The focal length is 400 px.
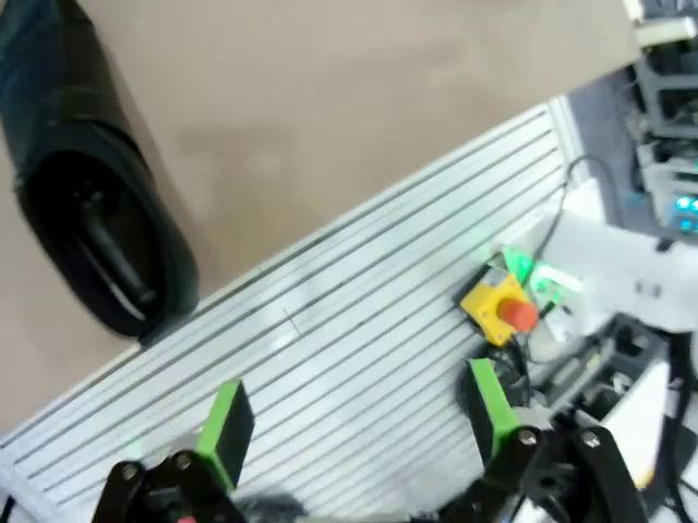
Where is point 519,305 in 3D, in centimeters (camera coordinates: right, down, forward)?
(21.1, 4.7, 46.5)

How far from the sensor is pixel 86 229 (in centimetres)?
18.5

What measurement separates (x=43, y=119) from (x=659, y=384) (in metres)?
1.110

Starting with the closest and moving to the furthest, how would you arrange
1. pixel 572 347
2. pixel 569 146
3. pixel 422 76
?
pixel 422 76 < pixel 569 146 < pixel 572 347

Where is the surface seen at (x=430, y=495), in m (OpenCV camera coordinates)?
(0.149, 0.427, 0.652)

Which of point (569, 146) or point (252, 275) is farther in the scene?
point (569, 146)

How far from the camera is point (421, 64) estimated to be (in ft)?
0.976

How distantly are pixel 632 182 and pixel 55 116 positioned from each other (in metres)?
2.352

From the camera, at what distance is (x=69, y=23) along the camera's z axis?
0.167m

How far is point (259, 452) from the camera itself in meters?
0.492

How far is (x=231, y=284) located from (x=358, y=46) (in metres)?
0.278

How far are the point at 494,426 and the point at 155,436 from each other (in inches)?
18.39

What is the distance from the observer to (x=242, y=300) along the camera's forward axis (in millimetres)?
433

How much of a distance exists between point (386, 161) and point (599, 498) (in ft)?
0.902

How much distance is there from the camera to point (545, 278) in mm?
538

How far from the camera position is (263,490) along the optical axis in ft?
1.673

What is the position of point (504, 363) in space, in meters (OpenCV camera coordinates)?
(0.242, 0.150, 0.582)

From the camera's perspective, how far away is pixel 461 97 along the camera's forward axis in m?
0.318

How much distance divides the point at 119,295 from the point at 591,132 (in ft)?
6.389

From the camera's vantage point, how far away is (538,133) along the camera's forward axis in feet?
1.725

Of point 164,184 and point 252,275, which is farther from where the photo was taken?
point 252,275

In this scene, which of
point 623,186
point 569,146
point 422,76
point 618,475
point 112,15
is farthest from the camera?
point 623,186

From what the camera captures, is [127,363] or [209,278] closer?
[209,278]
